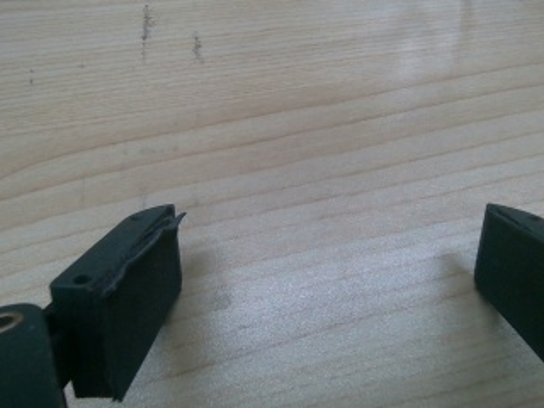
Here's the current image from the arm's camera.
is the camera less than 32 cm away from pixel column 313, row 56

yes

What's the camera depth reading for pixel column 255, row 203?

11.4 cm

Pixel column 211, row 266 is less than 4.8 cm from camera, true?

no

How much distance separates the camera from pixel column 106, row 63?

14.5 cm

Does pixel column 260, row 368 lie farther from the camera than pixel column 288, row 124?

no

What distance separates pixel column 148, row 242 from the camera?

7.7 cm

